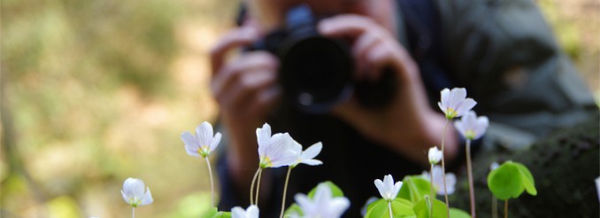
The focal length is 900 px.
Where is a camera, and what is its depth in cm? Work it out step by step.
Position in the image: (319, 66)
Opposite edges: (270, 33), (383, 105)
Size in the image = √((383 - 270)² + (105 - 33)²) = 134 px
Real size ≈ 12.5 cm
Distance from the camera = focal length · real size / size in the image = 900 · 12.5 / 134 = 84.0 cm
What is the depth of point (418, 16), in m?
0.985
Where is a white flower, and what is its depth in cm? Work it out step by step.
Position in the image: (275, 148)
Opposite edges: (257, 130), (291, 164)
Size in the image = √((291 - 257)² + (164 - 130)²) = 48 px
Real size ≈ 2.0 cm
Distance from the camera = focal length · real size / size in the image = 900 · 2.0 / 48 = 37.5 cm
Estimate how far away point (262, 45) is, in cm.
90.0
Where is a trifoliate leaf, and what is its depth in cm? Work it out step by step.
Position in the image: (511, 181)
Opposite edges: (488, 181), (534, 181)
Size in the image = 534 - 488 = 46 px
Real size ≈ 2.1 cm
Distance from the camera = focal length · real size / size in the image = 900 · 2.1 / 46 = 41.1 cm
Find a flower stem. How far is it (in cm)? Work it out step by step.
Position in the image: (211, 182)
Opposite edges: (207, 156), (213, 206)
Size in the image = √((213 - 207)² + (206 - 156)²) = 50 px
Real size ≈ 2.2 cm
Distance from the camera = focal length · real size / size in the image = 900 · 2.2 / 50 = 39.6 cm
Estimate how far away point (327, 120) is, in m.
0.925
